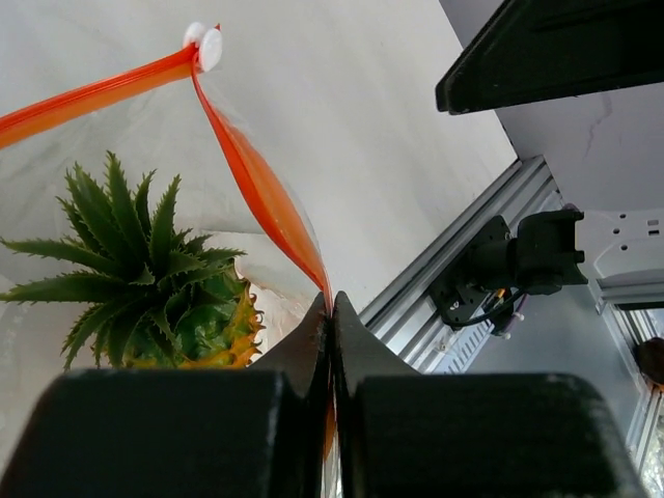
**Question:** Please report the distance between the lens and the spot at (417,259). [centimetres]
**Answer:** About 49.8 cm from the camera.

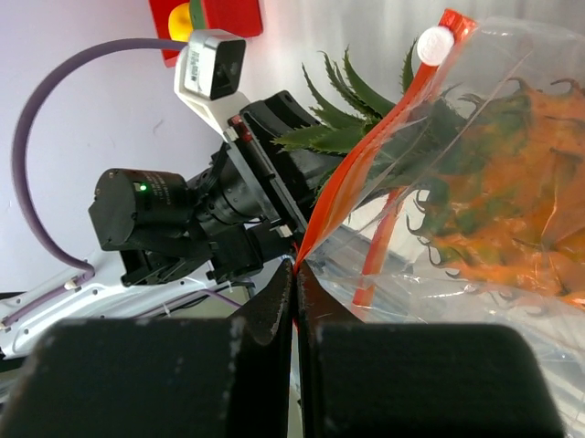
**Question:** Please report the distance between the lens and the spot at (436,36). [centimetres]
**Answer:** About 24.9 cm from the camera.

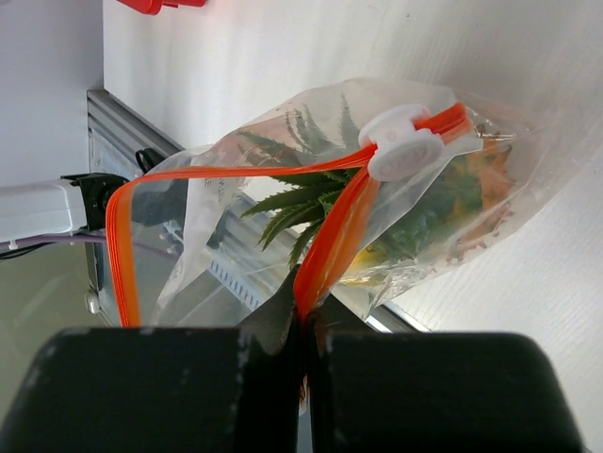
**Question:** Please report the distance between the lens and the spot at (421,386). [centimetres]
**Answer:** About 3.2 cm from the camera.

